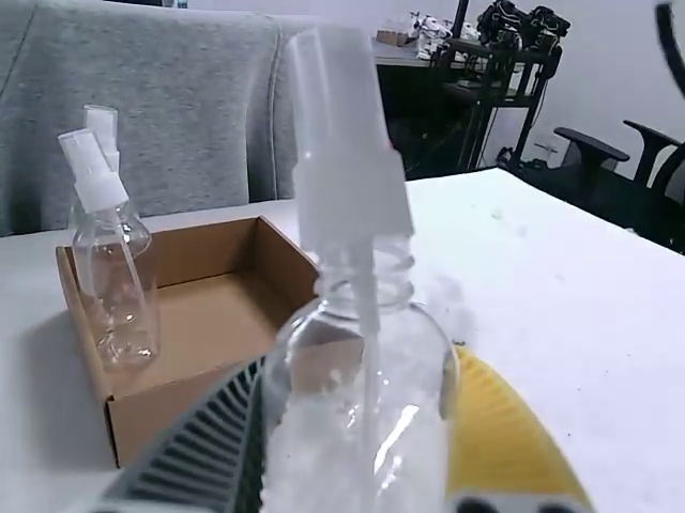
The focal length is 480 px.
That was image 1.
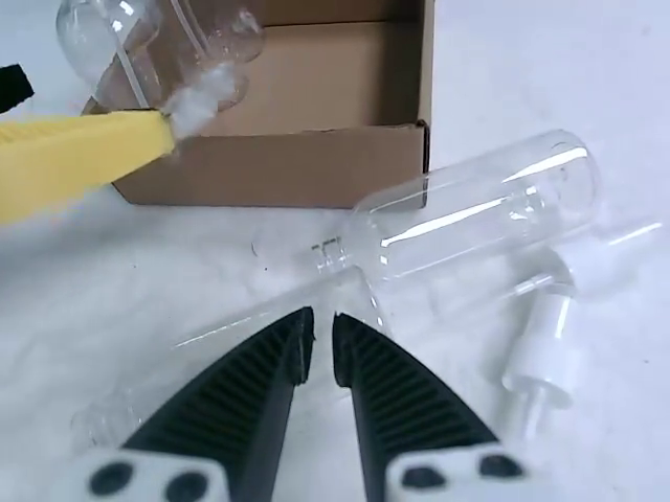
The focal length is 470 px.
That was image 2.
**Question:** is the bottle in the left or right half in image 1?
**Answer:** left

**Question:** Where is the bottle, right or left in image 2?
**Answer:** right

